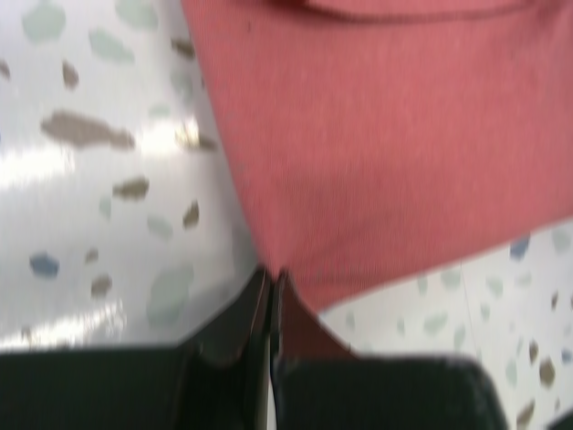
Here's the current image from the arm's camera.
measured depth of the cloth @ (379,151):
163 millimeters
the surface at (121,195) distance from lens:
139 millimeters
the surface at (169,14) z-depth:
143 millimeters
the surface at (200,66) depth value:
142 millimeters
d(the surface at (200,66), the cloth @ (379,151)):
85 millimeters
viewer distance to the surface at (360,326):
177 millimeters
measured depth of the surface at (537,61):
193 millimeters
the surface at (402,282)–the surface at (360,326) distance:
32 millimeters
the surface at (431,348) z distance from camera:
193 millimeters
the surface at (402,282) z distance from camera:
185 millimeters
